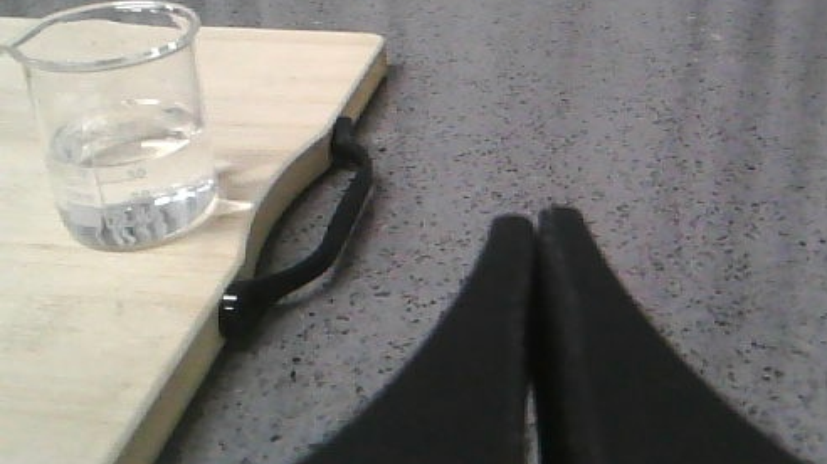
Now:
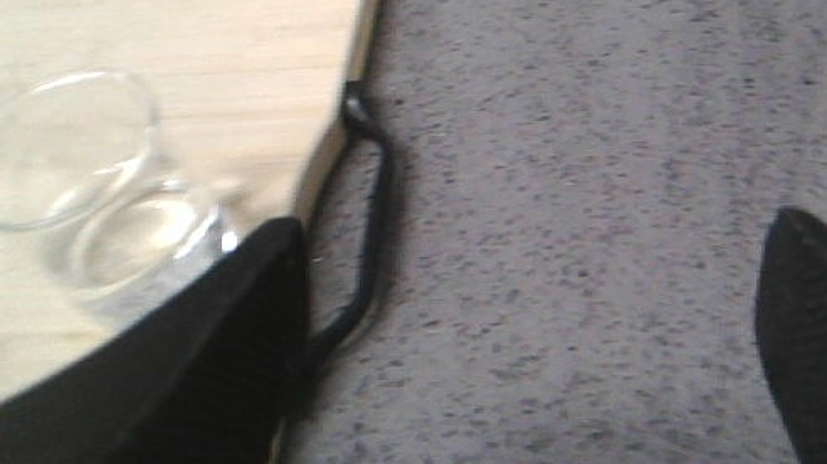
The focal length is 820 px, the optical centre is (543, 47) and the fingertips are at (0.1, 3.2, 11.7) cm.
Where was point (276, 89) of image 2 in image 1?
[278, 113]
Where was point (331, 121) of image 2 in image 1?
[321, 137]
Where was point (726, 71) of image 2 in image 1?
[680, 155]
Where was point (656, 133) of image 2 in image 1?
[612, 187]
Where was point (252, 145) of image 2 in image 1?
[250, 143]
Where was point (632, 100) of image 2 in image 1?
[593, 165]
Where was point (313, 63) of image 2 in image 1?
[314, 100]
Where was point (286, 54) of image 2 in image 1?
[291, 94]
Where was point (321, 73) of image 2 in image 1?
[319, 106]
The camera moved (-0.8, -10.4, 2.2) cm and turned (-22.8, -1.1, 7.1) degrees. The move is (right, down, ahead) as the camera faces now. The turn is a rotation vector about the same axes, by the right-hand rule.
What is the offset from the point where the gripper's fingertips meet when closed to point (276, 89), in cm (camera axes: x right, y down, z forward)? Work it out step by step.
Match in image 1: (278, 113)
Lens distortion: small
With the camera's turn undone = (278, 113) rotated by (22.8, 1.1, -7.1) degrees = (275, -187)
Shift in y = -187 - 89 = -276 px
Pixels from centre = -187 - 47 = -234 px
Depth = (focal length * move down - pixels from centre * move ahead) / shift = (820 * (-10.4) - (-234) * 2.2) / (-276) = (-8528 - (-514.8)) / (-276) = -8013.2 / (-276) = 29.0 cm
Right of the camera = (x - centre x) * depth / focal length = (276 - 543) * 29.0 / 820 = -9.4 cm
Down from the camera = (y - centre y) * depth / focal length = (89 - 47) * 29.0 / 820 = 1.5 cm
Offset = (right, down, depth) - fingertips = (-9.4, 1.5, 29.0) - (0.1, 3.2, 11.7) = (-9.5, -1.7, 17.3) cm
Between the fingers? no
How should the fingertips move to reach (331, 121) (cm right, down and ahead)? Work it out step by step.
Match in image 1: (321, 137)
Lens distortion: small
With the camera's turn undone = (321, 137) rotated by (22.8, 1.1, -7.1) degrees = (324, -168)
Shift in y = -168 - 121 = -289 px
Pixels from centre = -168 - 47 = -215 px
Depth = (focal length * move down - pixels from centre * move ahead) / shift = (820 * (-10.4) - (-215) * 2.2) / (-289) = (-8528 - (-473)) / (-289) = -8055 / (-289) = 27.9 cm
Right of the camera = (x - centre x) * depth / focal length = (331 - 543) * 27.9 / 820 = -7.2 cm
Down from the camera = (y - centre y) * depth / focal length = (121 - 47) * 27.9 / 820 = 2.5 cm
Offset = (right, down, depth) - fingertips = (-7.2, 2.5, 27.9) - (0.1, 3.2, 11.7) = (-7.3, -0.7, 16.2) cm
Between the fingers? no
